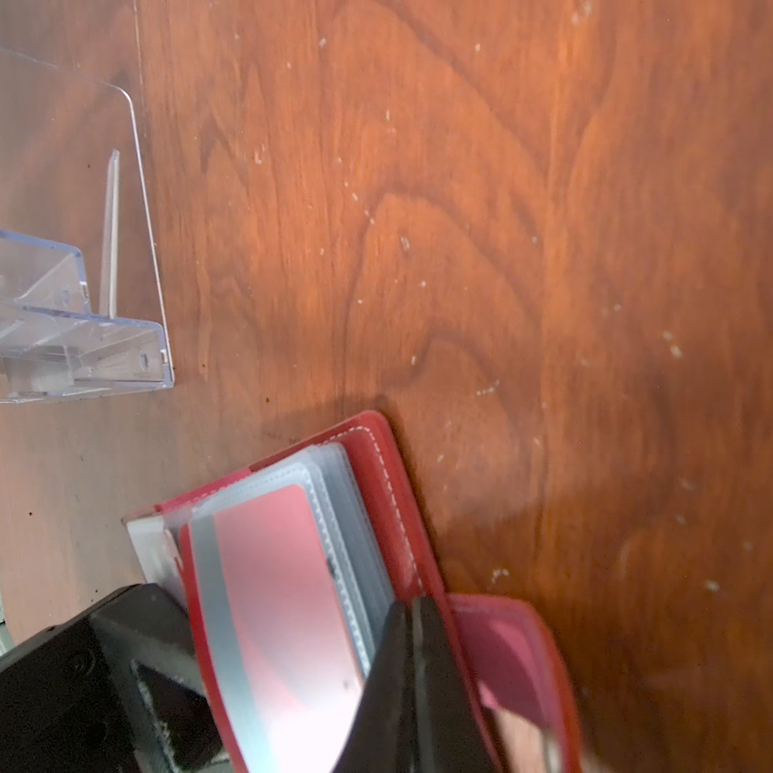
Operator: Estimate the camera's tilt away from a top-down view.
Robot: 42 degrees.
